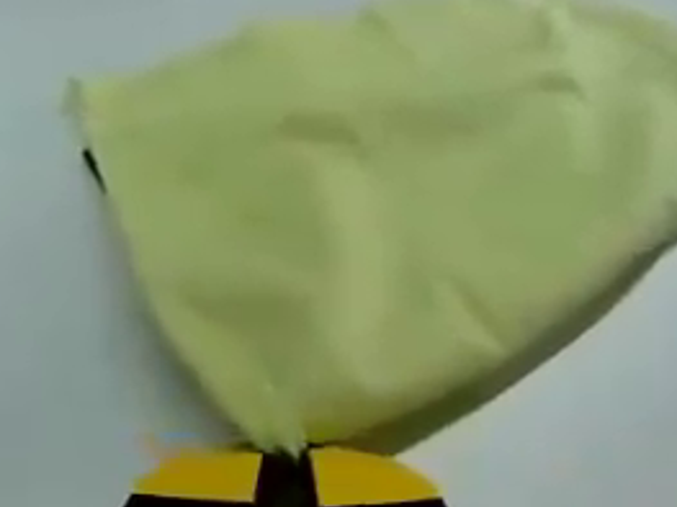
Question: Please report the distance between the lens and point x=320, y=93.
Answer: I'd estimate 22.0 cm.

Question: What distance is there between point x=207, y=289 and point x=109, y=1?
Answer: They're about 30.2 cm apart.

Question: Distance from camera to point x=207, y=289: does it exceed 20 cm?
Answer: No

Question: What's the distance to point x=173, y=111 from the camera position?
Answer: Estimated at 21.3 cm.

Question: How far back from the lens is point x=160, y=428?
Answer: It's 12.9 cm away.

